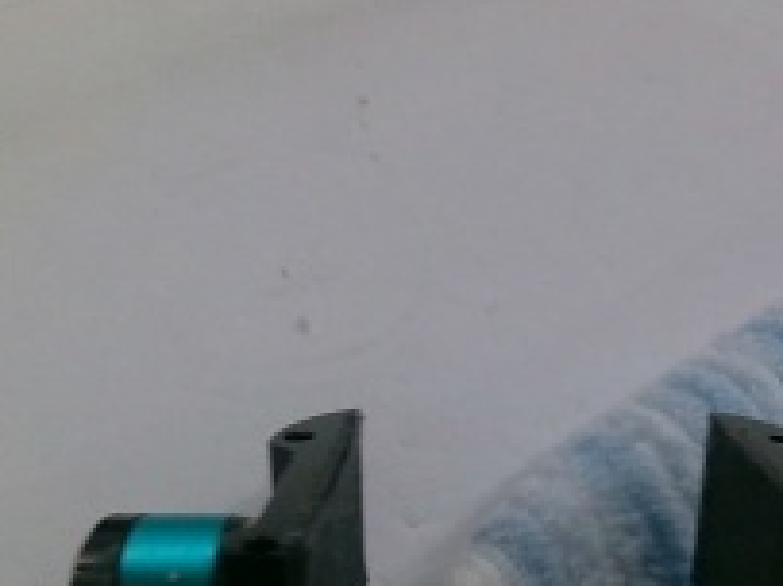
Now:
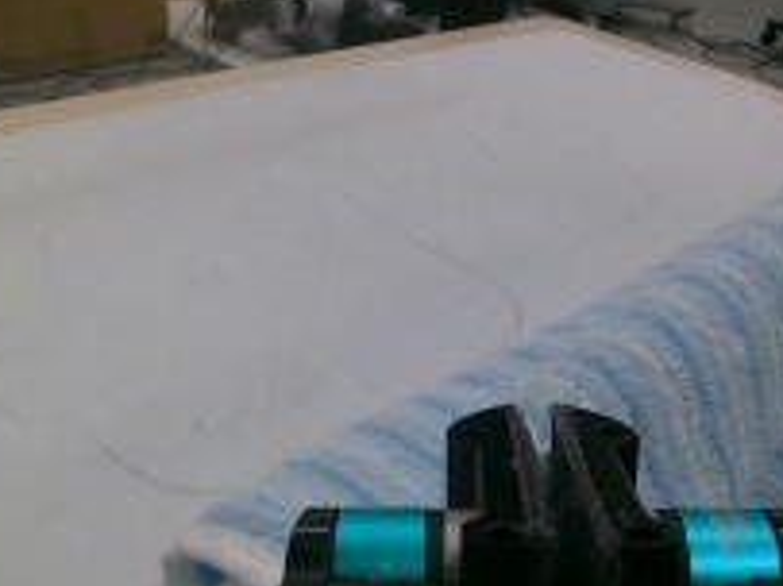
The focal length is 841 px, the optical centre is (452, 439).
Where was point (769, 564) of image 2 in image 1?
on the gripper
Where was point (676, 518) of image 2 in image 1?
on the gripper
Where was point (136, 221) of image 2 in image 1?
[489, 68]
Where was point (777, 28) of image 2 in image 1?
out of view
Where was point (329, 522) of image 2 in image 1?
on the gripper
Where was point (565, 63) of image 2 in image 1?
out of view
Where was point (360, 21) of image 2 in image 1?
out of view
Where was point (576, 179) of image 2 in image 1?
out of view
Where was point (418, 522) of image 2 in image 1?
on the gripper
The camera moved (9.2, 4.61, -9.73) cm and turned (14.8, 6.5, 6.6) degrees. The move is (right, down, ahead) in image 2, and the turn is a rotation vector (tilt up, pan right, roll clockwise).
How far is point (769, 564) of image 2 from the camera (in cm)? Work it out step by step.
Match in image 1: it moves with the camera, so can't triangulate
Depth ≈ 8.0 cm
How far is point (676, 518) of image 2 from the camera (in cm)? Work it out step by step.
Match in image 1: it moves with the camera, so can't triangulate
Depth ≈ 8.5 cm
